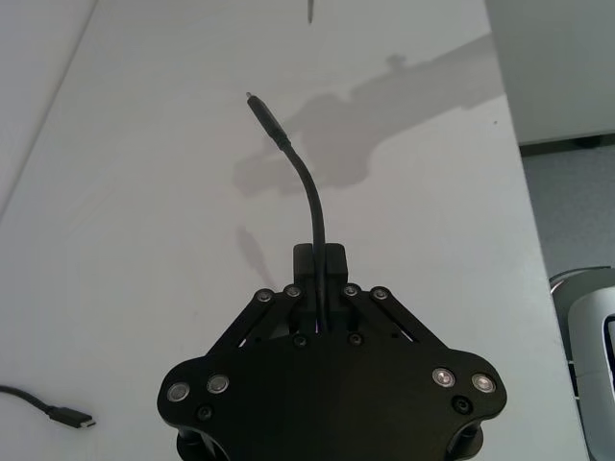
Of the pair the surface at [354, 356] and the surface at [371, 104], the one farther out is the surface at [371, 104].
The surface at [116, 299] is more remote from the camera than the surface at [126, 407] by 56 mm.
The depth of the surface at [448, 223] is 272 mm.
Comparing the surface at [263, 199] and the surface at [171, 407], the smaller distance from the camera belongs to the surface at [171, 407].
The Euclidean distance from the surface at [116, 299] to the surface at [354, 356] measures 334 mm.
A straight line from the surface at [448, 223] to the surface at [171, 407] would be 228 mm long.
